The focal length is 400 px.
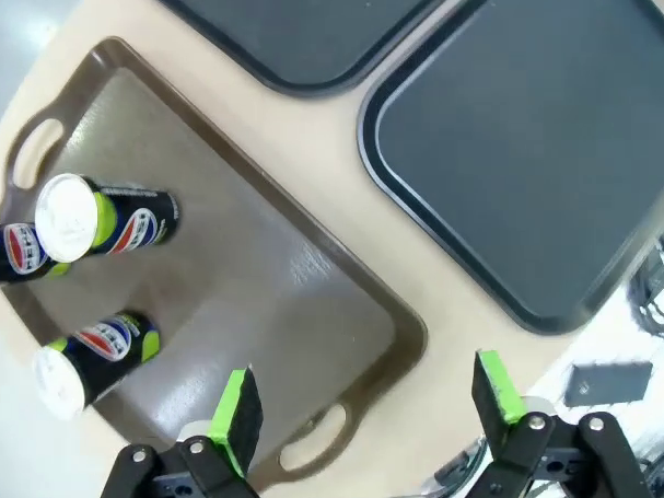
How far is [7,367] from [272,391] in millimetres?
355

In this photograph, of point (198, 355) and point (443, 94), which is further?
point (198, 355)

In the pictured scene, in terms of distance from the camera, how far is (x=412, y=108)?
292mm

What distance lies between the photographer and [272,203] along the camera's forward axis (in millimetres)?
307

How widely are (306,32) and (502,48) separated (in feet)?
0.53

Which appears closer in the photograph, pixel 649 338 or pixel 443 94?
pixel 443 94

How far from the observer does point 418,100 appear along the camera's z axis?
0.29 m

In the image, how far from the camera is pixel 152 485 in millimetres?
81

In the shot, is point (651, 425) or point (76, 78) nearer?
point (76, 78)

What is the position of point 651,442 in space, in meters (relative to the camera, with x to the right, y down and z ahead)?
(0.554, 0.335, 0.464)

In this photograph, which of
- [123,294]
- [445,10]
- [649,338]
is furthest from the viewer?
[649,338]

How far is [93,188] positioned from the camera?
200 millimetres

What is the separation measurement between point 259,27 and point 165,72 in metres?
0.09

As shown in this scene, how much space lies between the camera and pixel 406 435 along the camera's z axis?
0.33 meters

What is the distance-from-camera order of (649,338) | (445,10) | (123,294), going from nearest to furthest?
(445,10)
(123,294)
(649,338)

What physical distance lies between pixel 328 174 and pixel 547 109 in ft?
0.63

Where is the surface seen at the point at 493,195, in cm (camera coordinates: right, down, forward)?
(12.8, -4.3, 29.6)

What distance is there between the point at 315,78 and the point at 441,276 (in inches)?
7.33

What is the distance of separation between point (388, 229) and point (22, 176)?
0.38m

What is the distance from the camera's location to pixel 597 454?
7.1 cm

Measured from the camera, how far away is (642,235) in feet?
0.94

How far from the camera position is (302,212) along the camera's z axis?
305 mm

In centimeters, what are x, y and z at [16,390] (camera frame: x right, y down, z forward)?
(-39.4, 17.6, 36.0)
